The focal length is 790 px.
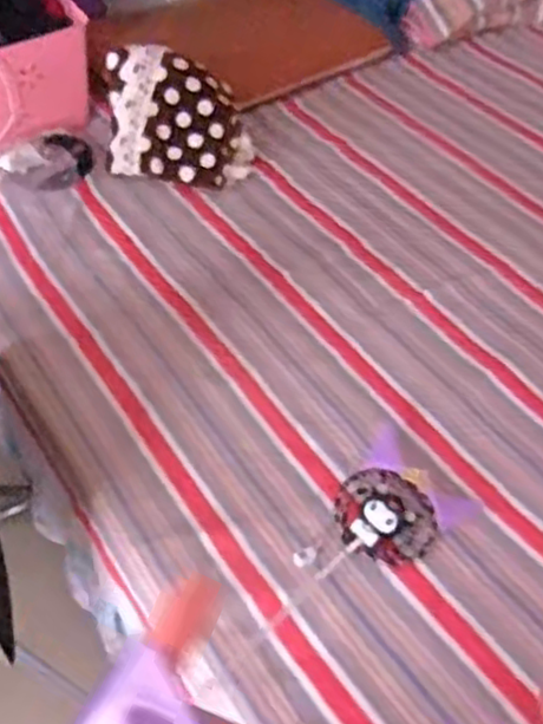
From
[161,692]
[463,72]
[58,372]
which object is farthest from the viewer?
[463,72]

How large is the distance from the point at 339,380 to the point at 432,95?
848 mm

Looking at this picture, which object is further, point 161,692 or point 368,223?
point 368,223

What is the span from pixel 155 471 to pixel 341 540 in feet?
0.90

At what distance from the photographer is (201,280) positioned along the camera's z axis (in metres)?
1.34

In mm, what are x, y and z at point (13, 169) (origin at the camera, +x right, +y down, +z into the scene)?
(-474, -353, 1436)

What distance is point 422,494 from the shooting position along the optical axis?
1.02 meters

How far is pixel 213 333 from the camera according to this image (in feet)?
4.13

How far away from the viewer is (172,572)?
94.3 centimetres

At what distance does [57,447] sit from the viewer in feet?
3.63

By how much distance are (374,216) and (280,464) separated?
546mm

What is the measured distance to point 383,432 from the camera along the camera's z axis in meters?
1.03

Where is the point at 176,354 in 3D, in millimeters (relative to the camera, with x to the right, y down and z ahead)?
(-149, -10, 1231)

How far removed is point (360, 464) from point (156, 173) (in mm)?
739

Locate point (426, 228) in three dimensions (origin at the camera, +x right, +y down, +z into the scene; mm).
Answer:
(257, -222, 1370)

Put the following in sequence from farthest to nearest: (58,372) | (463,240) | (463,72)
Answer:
(463,72) → (463,240) → (58,372)

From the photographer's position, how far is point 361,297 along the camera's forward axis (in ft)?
4.23

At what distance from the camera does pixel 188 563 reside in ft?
3.12

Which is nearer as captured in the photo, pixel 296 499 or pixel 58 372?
pixel 296 499

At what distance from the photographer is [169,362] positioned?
3.997ft

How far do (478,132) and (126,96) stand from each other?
0.72 meters

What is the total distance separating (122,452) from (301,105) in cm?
88.7
